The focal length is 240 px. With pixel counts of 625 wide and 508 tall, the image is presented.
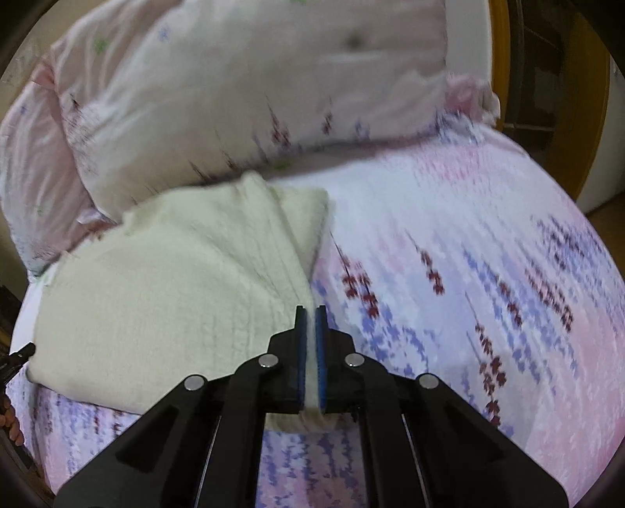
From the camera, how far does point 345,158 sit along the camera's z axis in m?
0.27

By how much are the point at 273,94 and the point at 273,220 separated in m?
0.12

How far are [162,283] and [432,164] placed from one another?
0.30 m

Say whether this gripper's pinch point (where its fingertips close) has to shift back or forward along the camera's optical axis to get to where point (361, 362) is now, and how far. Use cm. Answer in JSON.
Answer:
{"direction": "back", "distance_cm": 5.2}

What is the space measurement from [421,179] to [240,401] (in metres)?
0.24

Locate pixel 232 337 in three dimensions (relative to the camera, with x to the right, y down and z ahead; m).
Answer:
(-0.048, 0.050, 0.137)

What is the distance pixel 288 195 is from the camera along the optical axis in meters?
0.21

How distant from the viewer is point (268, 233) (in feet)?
0.59

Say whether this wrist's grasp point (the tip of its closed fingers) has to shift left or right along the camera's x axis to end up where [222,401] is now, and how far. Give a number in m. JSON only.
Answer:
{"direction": "left", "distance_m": 0.029}

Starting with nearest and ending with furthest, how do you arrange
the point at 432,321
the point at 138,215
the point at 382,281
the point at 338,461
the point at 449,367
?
the point at 338,461 → the point at 449,367 → the point at 432,321 → the point at 382,281 → the point at 138,215

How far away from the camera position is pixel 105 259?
0.678 feet

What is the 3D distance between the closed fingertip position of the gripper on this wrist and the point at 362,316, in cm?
3.6

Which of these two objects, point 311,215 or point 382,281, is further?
point 311,215

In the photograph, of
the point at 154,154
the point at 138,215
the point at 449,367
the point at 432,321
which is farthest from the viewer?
the point at 138,215

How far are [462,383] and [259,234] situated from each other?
174mm

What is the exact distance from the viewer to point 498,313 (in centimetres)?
12.3

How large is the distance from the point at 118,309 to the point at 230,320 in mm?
125

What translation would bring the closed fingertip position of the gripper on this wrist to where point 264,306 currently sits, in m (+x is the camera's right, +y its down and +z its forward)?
(-0.029, -0.005, 0.016)

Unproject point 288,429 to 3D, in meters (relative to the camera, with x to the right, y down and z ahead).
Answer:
(-0.012, 0.093, 0.104)

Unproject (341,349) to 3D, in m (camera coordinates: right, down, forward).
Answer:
(0.012, 0.036, 0.088)

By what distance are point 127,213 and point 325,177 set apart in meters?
0.26

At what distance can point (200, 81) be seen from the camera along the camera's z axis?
0.16 metres

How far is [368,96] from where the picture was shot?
0.661ft

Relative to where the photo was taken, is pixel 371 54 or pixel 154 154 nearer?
pixel 371 54

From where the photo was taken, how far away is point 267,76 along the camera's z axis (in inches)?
6.49

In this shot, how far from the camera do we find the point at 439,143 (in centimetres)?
26.1

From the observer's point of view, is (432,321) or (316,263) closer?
(432,321)
